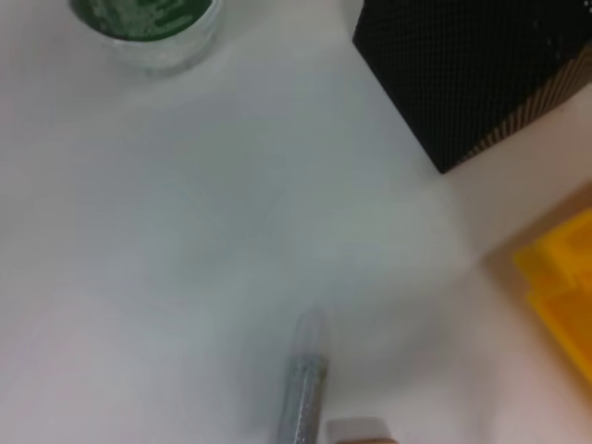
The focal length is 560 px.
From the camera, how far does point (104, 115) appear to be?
0.750 feet

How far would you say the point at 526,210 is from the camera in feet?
0.768

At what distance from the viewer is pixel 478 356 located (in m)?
0.220

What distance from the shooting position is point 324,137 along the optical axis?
0.767 feet

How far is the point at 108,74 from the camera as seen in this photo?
0.232m

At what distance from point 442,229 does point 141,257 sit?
12.1 centimetres

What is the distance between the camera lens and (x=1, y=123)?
22.5cm

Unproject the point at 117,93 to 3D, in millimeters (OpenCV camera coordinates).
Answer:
(-75, -53, 231)

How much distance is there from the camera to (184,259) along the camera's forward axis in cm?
21.9

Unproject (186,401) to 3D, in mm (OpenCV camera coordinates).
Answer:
(-43, 66, 208)

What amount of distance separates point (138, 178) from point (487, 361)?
0.155 m

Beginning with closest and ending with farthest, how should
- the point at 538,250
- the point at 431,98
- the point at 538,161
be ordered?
the point at 538,250 < the point at 431,98 < the point at 538,161

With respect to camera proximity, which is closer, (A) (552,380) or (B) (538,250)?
(B) (538,250)

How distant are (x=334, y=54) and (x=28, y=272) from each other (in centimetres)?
15.1

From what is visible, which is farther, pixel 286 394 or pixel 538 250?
pixel 286 394

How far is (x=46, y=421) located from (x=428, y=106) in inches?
7.15

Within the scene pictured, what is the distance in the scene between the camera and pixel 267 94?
236 millimetres

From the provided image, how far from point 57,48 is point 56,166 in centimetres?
5.1

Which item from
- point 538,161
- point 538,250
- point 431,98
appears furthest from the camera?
point 538,161

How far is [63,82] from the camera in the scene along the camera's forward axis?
230 millimetres

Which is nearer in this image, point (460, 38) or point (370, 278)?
point (460, 38)

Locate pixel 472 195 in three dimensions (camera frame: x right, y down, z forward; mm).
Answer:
(71, -11, 233)
